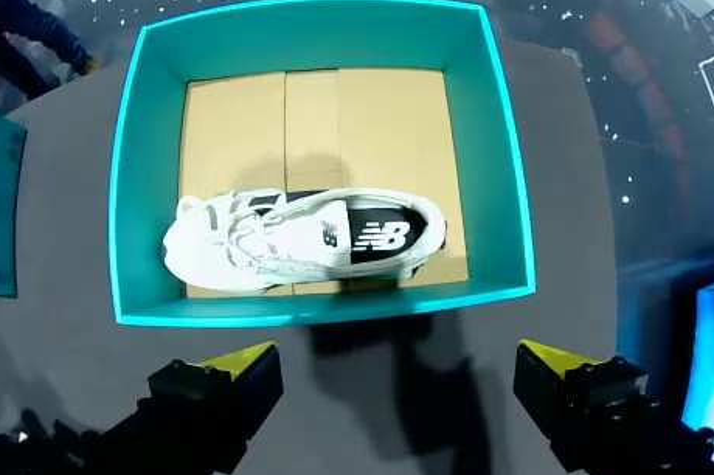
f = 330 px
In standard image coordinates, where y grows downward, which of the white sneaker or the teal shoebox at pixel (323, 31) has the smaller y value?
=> the teal shoebox
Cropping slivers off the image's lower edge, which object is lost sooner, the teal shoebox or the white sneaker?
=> the white sneaker
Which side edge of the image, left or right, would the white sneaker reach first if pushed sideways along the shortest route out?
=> left
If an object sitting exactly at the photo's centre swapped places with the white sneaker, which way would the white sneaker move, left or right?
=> right
